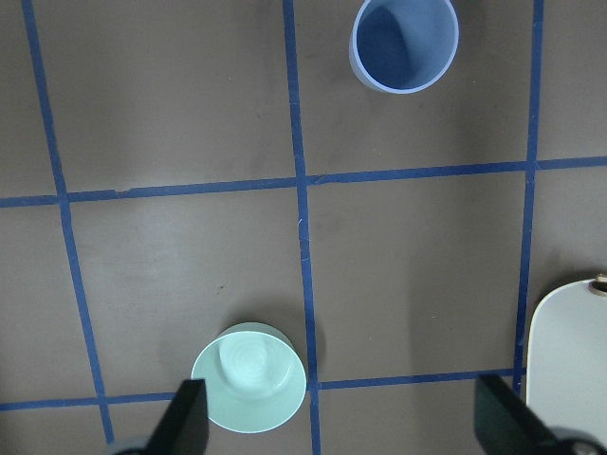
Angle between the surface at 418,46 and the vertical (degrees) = 9
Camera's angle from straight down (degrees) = 14
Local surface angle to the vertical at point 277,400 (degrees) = 16
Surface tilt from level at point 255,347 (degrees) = 2
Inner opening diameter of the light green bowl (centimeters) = 11.2
